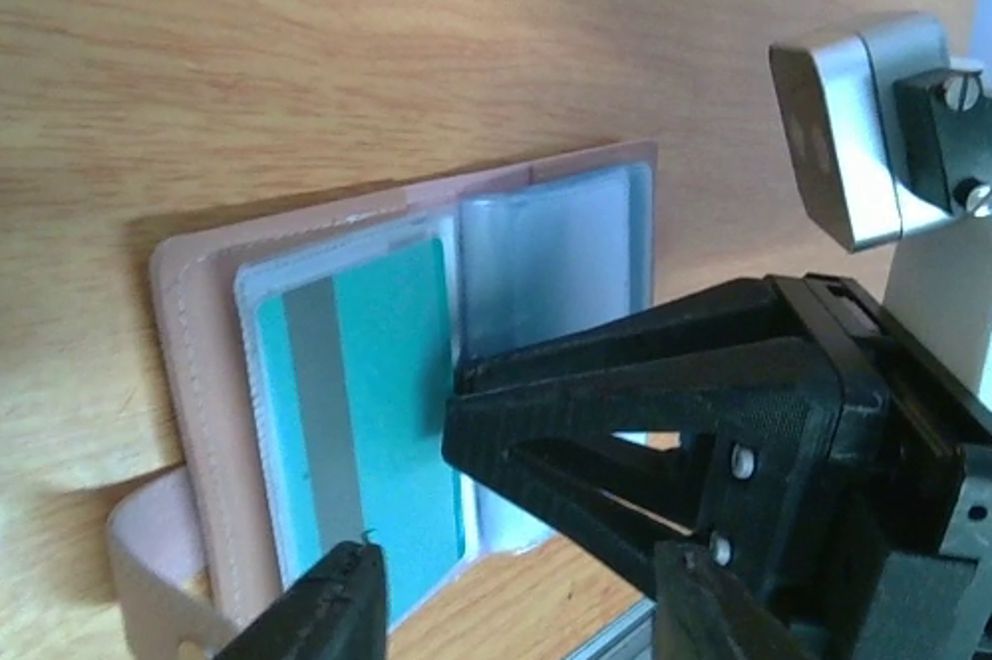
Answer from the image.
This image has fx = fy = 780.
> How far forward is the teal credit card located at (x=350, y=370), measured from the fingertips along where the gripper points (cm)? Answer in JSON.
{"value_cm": 6.5}
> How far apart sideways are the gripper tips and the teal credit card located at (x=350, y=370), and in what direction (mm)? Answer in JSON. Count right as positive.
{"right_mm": -35}
